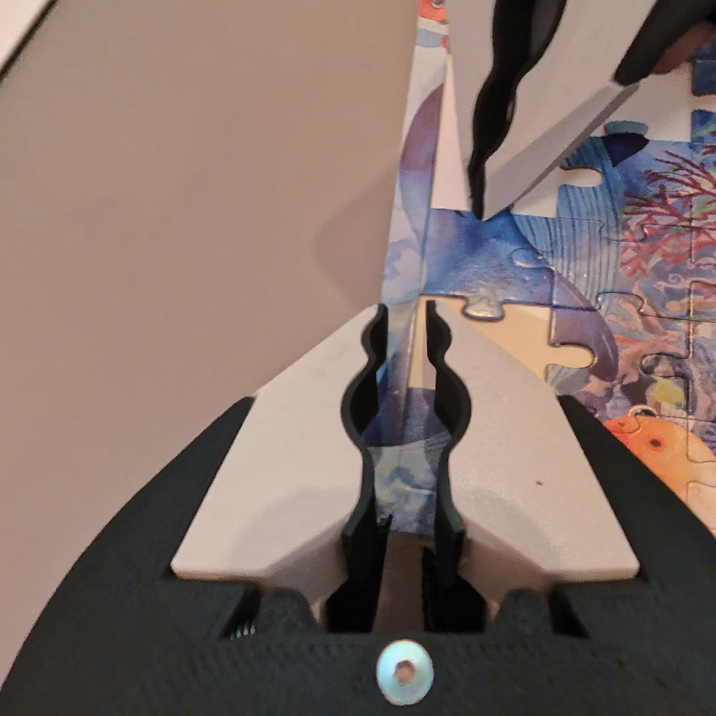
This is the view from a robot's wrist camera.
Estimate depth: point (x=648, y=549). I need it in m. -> 0.061m
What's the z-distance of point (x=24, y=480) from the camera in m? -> 0.180m
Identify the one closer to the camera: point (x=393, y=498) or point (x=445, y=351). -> point (x=445, y=351)
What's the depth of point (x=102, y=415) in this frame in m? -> 0.179m
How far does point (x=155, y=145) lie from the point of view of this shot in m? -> 0.195m
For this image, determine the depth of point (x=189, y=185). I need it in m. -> 0.190m
